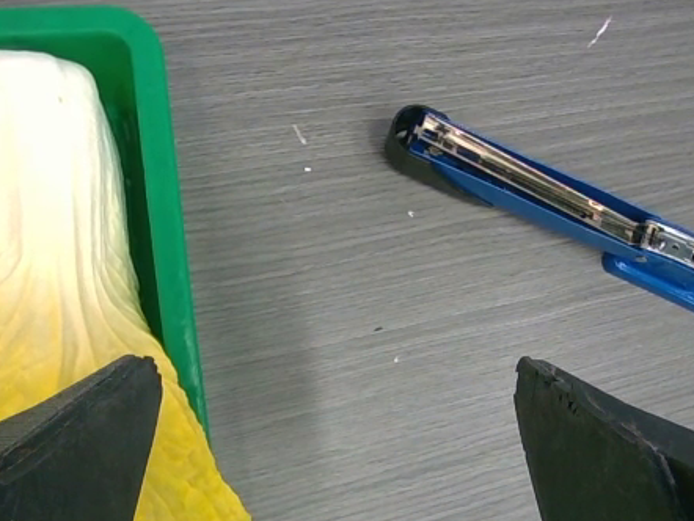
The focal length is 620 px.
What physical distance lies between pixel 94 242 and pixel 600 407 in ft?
0.560

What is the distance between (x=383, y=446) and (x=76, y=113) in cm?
19.4

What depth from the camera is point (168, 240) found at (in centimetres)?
22.2

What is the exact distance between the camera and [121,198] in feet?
0.751

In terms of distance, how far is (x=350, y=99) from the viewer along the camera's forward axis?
0.314 meters

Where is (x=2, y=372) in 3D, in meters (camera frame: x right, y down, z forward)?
(-0.099, 0.032, 0.175)

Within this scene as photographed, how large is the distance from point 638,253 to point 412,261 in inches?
4.57

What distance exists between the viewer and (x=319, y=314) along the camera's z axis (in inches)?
11.55

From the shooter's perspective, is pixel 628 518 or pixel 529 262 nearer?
pixel 628 518

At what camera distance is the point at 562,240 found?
0.329 metres

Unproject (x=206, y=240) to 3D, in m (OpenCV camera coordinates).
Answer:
(-0.065, -0.009, 0.287)

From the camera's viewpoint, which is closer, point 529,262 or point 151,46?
point 151,46

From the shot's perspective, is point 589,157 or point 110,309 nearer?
point 110,309

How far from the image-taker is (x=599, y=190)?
310mm

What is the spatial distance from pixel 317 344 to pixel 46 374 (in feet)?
0.442

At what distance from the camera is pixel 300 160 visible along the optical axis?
303mm

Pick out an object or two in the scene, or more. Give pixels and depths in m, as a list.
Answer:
- cabbage (19, 264): 0.193 m
- green basket (167, 200): 0.224 m

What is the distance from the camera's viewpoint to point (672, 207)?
349mm
